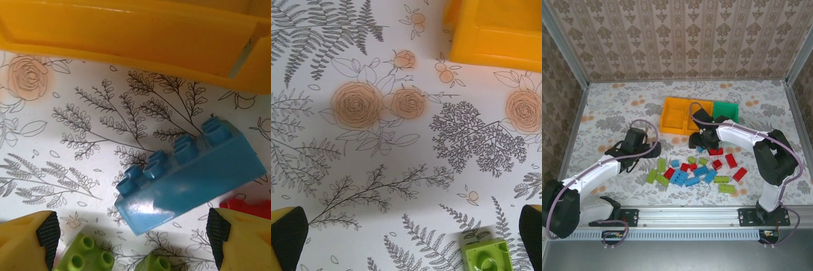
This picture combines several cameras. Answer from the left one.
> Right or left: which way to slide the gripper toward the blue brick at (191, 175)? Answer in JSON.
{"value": "right"}
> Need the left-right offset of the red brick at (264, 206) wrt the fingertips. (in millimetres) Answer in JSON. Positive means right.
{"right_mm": 70}
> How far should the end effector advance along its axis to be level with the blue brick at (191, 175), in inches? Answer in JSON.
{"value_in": 0.5}
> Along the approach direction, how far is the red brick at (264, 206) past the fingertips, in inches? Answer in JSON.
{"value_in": 0.8}
